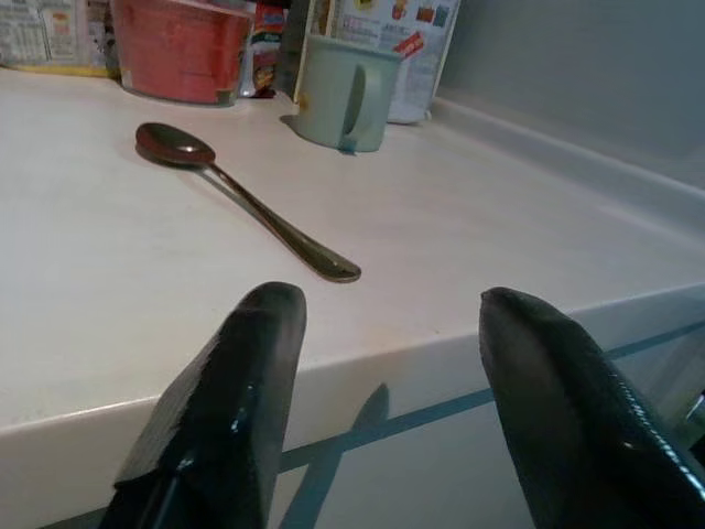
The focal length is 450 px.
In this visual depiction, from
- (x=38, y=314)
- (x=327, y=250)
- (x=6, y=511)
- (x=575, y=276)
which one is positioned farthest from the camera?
(x=575, y=276)

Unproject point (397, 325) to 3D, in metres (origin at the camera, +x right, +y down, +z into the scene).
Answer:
(0.014, 0.021, 0.157)

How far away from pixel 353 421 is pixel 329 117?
276mm

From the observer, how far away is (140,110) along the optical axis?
355 millimetres

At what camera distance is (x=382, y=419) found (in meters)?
0.159

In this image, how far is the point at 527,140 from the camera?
0.482 metres

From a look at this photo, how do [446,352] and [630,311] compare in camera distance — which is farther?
[630,311]

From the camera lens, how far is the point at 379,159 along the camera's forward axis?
368mm

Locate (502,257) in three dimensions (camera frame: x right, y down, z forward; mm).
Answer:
(76, -4, 234)

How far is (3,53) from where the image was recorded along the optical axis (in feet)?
1.256

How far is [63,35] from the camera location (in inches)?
15.89

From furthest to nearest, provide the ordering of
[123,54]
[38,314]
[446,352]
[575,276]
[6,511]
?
[123,54] → [575,276] → [446,352] → [38,314] → [6,511]

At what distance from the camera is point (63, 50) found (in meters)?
0.408

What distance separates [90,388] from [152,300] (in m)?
0.040

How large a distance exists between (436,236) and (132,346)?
0.163m

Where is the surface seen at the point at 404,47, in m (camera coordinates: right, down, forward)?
(0.052, -0.240, 0.489)

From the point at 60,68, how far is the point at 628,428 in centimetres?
51.5

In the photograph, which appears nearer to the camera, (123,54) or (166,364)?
(166,364)

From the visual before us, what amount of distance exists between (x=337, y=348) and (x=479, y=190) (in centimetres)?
24.8

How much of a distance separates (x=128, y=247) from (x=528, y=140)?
436 mm

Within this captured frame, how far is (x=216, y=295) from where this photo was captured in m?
0.151

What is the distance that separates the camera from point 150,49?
0.380 meters

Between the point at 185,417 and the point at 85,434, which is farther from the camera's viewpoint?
the point at 85,434
